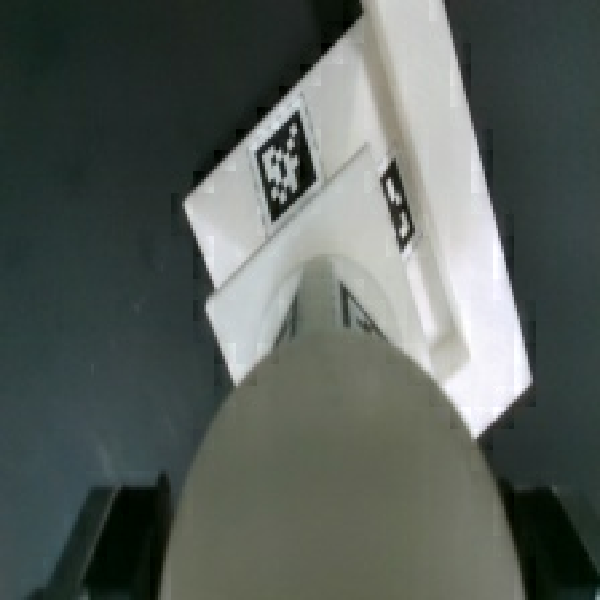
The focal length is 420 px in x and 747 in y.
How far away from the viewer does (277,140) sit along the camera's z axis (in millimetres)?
173

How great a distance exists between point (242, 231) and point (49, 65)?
0.09m

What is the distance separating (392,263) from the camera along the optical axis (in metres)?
0.13

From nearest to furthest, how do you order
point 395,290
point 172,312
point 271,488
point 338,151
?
point 271,488 → point 395,290 → point 338,151 → point 172,312

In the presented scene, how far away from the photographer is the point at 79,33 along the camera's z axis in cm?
17.5

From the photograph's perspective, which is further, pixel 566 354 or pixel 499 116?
pixel 566 354

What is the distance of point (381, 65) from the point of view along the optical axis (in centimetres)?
16.9

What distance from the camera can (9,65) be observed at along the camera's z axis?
0.18 meters

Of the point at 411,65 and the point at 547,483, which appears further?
the point at 547,483

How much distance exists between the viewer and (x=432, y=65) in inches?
6.03

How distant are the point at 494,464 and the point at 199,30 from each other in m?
0.18

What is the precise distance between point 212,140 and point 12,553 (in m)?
0.16

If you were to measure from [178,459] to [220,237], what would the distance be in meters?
0.07

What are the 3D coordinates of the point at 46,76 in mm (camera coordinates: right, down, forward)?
(-107, -51, 177)

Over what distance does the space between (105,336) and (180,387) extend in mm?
36

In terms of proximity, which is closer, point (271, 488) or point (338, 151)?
point (271, 488)

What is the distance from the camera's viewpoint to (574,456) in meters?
0.22

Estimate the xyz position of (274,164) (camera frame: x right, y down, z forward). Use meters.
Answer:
(-0.012, -0.030, 0.172)

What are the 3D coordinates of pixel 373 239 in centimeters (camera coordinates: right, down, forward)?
(2.2, -1.0, 13.3)

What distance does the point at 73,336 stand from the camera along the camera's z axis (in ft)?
0.64

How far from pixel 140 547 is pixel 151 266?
123 millimetres

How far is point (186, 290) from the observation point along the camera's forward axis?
7.66 inches

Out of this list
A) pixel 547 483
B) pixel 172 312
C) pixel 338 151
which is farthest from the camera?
pixel 547 483
